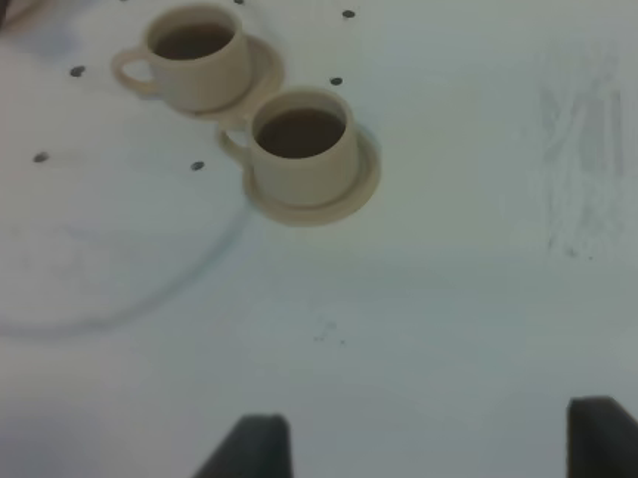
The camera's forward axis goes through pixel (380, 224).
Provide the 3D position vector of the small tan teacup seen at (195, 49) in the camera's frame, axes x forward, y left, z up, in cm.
(53.9, 11.2, 10.6)
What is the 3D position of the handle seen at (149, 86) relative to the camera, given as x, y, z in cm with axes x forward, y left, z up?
(56.2, 14.5, 8.7)
